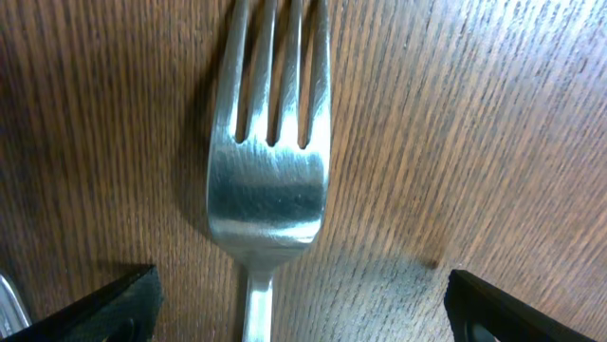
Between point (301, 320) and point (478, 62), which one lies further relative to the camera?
point (301, 320)

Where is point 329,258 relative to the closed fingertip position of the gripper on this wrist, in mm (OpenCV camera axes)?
(9, -7, 1)

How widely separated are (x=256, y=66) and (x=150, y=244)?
61 mm

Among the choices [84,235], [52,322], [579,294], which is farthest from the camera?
[579,294]

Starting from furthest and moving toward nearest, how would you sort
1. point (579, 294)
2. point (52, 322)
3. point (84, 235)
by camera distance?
1. point (579, 294)
2. point (84, 235)
3. point (52, 322)

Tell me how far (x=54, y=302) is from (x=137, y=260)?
1.31 inches

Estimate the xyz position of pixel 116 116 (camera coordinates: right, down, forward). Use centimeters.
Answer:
(-4.5, -1.3, 7.5)

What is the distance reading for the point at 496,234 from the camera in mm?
95

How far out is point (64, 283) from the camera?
0.309 ft

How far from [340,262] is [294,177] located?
43 millimetres

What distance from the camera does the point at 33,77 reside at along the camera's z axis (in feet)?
0.232

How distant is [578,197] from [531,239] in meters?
0.018

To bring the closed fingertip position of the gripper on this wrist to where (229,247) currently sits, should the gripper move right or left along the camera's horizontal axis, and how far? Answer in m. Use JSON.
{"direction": "left", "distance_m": 0.017}

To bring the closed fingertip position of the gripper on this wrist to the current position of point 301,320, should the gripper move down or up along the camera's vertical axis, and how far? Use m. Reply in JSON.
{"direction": "down", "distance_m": 0.017}

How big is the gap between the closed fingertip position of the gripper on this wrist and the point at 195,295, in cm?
3.4

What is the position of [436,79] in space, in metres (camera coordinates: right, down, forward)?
(0.033, -0.022, 0.075)

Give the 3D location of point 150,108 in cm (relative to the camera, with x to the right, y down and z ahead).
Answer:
(-3.7, -1.5, 7.5)

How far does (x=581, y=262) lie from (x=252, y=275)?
109mm

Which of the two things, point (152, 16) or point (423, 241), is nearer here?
point (152, 16)

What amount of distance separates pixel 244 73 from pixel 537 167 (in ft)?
0.276

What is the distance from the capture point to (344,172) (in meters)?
0.084

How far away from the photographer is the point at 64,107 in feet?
0.240

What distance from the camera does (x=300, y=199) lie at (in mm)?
68

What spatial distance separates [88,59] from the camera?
6.9cm

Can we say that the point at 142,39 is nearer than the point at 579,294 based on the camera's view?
Yes

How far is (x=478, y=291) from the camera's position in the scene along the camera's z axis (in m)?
0.077

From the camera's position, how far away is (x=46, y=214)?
84mm
